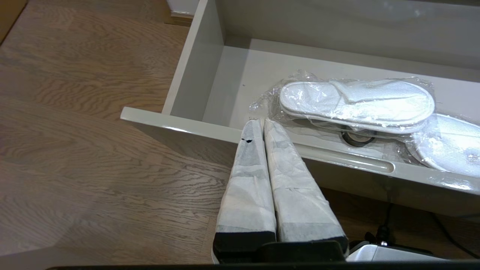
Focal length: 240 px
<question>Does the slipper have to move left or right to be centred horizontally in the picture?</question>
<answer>Left</answer>
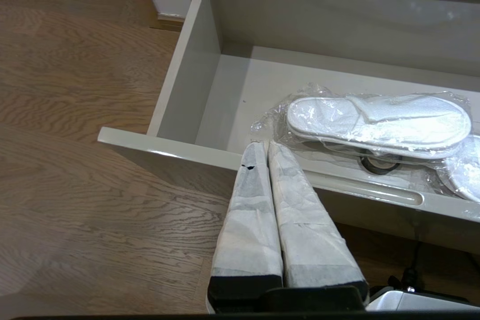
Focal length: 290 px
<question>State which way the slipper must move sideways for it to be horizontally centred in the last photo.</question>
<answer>Left</answer>
